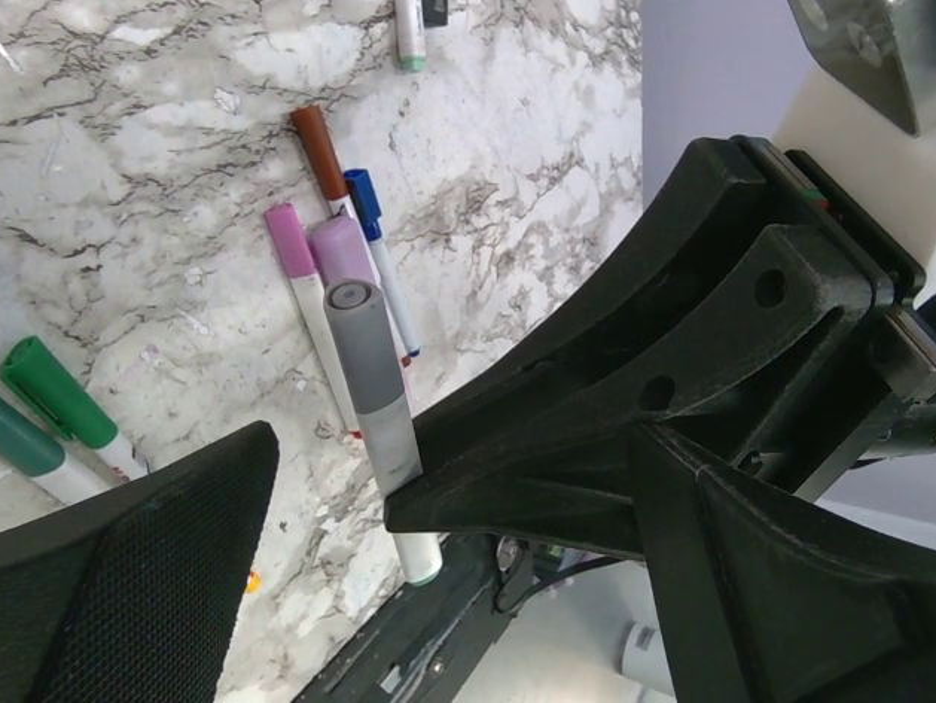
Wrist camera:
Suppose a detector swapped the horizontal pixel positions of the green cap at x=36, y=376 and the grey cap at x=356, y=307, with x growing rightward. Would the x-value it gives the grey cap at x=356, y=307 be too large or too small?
too small
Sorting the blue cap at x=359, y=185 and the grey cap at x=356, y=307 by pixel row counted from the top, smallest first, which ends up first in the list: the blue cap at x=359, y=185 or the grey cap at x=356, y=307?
the blue cap
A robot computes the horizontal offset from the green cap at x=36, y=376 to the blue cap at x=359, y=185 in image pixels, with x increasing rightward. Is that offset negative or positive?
positive
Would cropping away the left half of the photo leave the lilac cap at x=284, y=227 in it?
no
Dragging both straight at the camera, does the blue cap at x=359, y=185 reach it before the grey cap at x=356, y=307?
no
